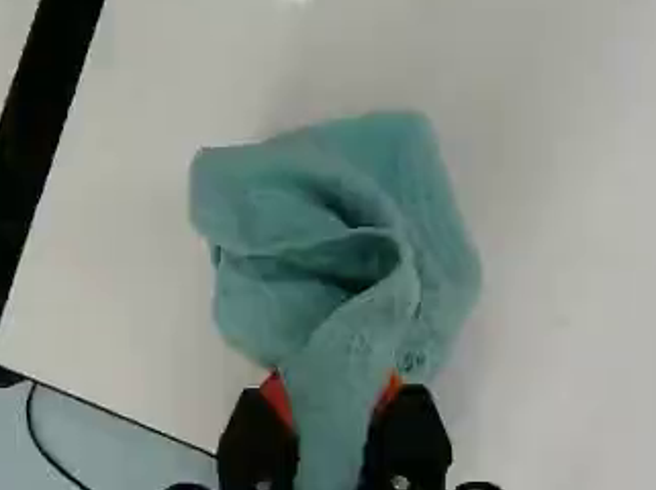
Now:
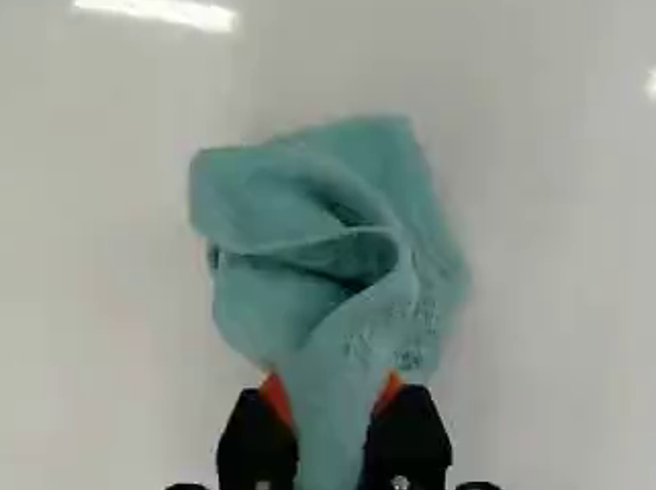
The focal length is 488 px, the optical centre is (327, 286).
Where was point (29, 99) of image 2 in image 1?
[289, 4]
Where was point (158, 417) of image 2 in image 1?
hidden
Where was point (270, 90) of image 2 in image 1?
[551, 53]
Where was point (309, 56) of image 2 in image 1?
[601, 27]
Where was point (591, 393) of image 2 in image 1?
out of view
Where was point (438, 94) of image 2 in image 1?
out of view
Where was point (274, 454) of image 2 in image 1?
on the gripper
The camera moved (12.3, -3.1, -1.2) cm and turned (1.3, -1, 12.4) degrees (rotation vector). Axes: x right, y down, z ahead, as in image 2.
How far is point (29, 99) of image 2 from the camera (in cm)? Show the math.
Same point in image 1: (289, 4)
Lens distortion: small
With the camera's turn undone = (289, 4) rotated by (-1.3, 1, -12.4) degrees = (240, 33)
Parallax in x = 240 − 29 = 211 px
Pixels from centre = 240 − 327 = -87 px
Depth = (focal length × move right − pixels from centre × move ahead) / parallax = (488 × 12.3 − (-87) × (-1.2)) / 211 = (6002.4 − 104.4) / 211 = 5898 / 211 = 28.0 cm
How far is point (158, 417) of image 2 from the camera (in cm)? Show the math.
Same point in image 1: hidden, so can't triangulate
Estimated depth ≈ 28.3 cm
